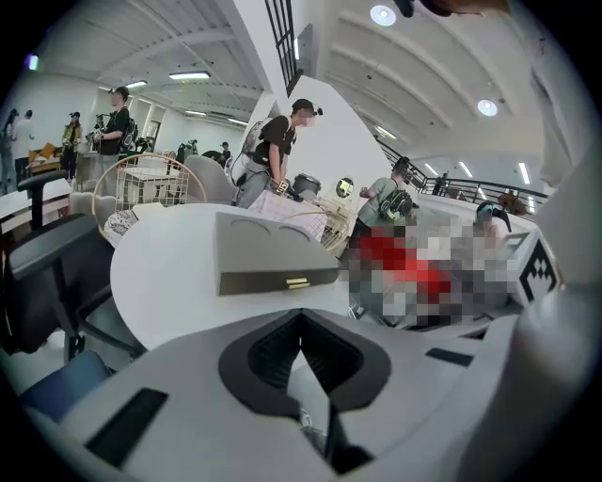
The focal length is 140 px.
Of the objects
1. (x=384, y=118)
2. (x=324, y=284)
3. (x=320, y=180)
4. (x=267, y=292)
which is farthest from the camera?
(x=384, y=118)

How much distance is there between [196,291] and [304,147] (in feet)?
12.322

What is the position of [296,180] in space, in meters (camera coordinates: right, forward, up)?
(-0.079, 2.835, 1.258)

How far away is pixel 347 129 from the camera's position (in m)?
2.898

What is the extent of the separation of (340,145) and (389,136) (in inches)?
183.03

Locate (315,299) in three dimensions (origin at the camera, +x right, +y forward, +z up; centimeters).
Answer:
(2.6, 23.4, -10.3)

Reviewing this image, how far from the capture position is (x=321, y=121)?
9.394 ft

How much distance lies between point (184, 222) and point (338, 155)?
372.8 centimetres

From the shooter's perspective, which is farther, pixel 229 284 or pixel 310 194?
pixel 310 194

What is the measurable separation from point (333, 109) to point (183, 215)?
4.139m

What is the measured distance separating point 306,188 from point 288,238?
268.7cm

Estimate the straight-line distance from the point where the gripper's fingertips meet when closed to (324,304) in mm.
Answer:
138

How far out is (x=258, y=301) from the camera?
0.185 m

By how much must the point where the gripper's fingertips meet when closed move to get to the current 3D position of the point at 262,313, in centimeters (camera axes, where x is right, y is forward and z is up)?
(-5.7, 6.1, -4.2)

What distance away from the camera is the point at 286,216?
1261 millimetres

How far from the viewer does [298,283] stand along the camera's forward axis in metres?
0.222

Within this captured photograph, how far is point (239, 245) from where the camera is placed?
207 mm

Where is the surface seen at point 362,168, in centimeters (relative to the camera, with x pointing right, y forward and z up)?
(158.5, 324.1, 185.3)

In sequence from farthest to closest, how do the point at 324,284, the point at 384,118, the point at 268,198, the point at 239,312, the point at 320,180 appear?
the point at 384,118, the point at 320,180, the point at 268,198, the point at 324,284, the point at 239,312

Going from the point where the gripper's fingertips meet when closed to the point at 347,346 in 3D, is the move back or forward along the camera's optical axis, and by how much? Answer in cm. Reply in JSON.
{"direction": "back", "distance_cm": 5.1}

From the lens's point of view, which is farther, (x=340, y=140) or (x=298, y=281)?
(x=340, y=140)

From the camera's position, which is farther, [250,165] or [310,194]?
[310,194]

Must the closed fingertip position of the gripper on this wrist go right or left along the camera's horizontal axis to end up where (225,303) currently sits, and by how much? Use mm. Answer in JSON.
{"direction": "left", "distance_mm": 103}

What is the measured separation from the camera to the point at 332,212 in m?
3.445

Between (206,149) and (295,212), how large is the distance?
19.374 feet

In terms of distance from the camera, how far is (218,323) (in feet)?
0.438

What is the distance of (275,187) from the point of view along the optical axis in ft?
3.923
